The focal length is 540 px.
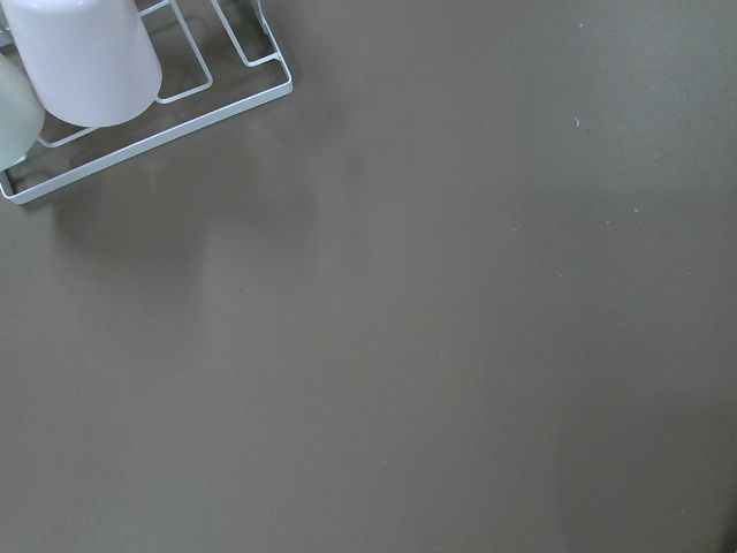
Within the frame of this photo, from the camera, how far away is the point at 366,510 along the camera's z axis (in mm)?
376

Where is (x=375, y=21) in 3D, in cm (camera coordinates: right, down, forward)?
(0.6, -21.2, 43.9)

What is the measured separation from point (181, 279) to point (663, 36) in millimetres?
442

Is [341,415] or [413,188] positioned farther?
[413,188]

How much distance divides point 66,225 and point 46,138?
68 millimetres

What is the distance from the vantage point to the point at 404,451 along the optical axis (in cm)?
38.4

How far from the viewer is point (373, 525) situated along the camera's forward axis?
1.229ft

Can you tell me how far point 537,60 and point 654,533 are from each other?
373mm

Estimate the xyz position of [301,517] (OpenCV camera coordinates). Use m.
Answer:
(-0.047, 0.166, 0.373)

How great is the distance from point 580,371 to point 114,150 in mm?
390

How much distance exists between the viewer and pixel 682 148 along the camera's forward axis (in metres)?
0.433

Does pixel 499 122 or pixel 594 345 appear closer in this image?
pixel 594 345

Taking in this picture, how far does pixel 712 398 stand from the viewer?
0.401 m

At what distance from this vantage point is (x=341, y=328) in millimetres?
396

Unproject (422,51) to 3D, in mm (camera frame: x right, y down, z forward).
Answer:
(43, -186, 436)

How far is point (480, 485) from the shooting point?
383 mm

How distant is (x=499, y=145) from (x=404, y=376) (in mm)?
196

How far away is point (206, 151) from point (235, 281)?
10.5cm

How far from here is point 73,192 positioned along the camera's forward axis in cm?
40.3

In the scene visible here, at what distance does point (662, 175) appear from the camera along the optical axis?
42.9cm
